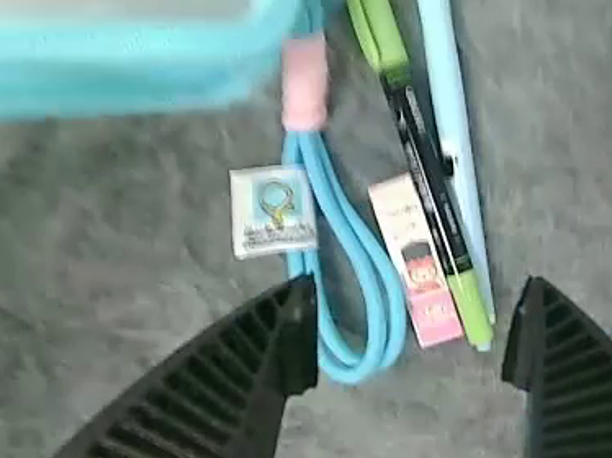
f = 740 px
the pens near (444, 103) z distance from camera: 25 centimetres.
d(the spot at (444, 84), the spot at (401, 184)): 4 centimetres.
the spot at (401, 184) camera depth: 25 centimetres.
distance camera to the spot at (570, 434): 9 centimetres.
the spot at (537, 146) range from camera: 25 centimetres.
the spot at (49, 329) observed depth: 28 centimetres.
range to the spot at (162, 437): 9 centimetres.
